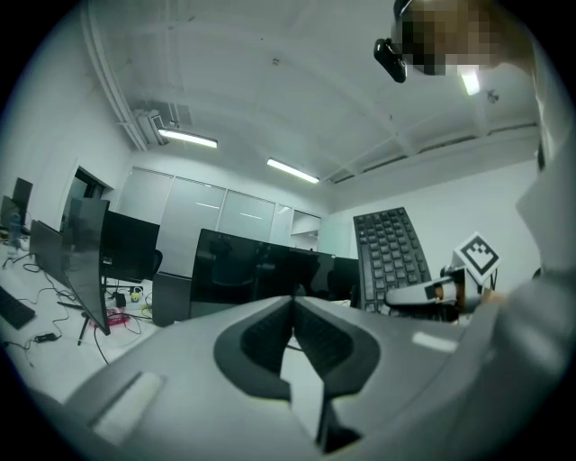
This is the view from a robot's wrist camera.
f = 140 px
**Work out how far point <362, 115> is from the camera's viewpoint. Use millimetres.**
approx. 1810 millimetres

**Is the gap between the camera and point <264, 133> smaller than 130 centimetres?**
no

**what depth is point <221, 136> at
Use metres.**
approx. 2.723 metres

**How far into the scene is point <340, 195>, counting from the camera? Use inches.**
approx. 153.1 inches

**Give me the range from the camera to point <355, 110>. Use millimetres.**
approx. 1754 millimetres

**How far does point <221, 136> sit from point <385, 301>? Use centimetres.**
approx. 395.8 centimetres

